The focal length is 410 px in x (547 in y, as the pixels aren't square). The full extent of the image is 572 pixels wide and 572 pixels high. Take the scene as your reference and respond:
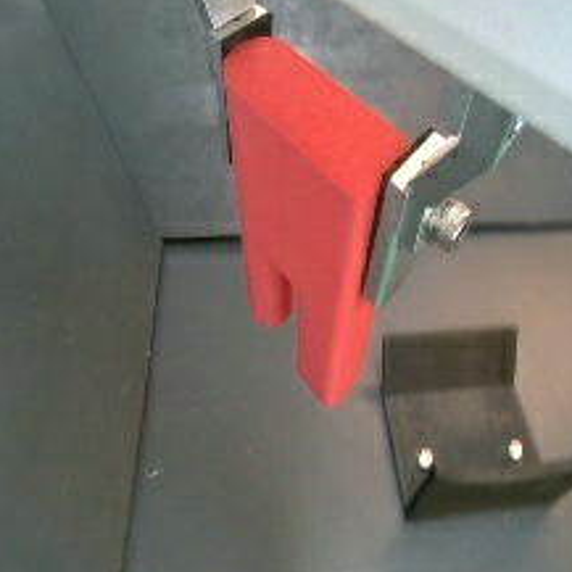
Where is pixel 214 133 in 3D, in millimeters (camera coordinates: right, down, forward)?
(-73, -118, 423)

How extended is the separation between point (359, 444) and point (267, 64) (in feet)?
0.874

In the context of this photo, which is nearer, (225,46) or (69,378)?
(225,46)

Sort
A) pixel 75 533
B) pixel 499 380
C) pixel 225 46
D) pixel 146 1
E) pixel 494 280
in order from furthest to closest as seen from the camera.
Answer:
1. pixel 494 280
2. pixel 146 1
3. pixel 499 380
4. pixel 75 533
5. pixel 225 46

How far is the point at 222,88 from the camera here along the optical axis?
143 mm

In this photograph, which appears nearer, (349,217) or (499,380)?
(349,217)

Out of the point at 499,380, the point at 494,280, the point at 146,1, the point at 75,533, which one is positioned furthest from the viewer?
the point at 494,280

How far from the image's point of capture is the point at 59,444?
0.277 metres

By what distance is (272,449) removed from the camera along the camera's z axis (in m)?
0.337

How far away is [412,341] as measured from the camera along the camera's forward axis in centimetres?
35.1

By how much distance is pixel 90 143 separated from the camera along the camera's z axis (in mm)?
391

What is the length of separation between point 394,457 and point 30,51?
414mm

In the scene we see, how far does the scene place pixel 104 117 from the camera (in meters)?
0.413

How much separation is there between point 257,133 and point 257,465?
0.247 m

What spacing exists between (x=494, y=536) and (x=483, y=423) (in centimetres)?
6.7

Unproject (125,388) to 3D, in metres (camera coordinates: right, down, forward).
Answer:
(-0.131, 0.063, 0.333)

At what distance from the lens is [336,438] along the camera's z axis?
344 millimetres

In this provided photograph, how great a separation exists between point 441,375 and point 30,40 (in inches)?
16.97

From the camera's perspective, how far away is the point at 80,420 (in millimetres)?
294

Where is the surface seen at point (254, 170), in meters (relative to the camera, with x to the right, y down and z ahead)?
(-0.011, -0.030, 0.142)

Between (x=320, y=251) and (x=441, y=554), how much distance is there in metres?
0.256

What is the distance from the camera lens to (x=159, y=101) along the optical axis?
41.6cm

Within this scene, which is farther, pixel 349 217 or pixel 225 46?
pixel 225 46
